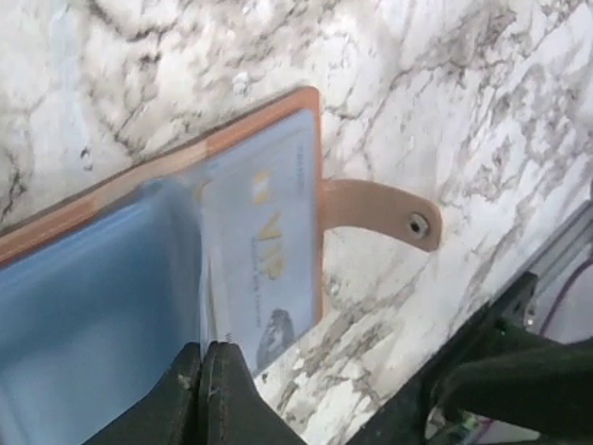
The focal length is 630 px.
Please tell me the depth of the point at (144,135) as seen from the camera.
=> Approximately 17.3 cm.
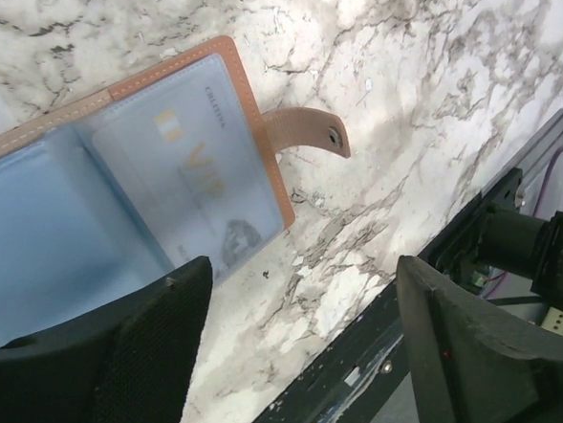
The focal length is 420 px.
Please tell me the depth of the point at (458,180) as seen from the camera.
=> Approximately 37.2 cm.
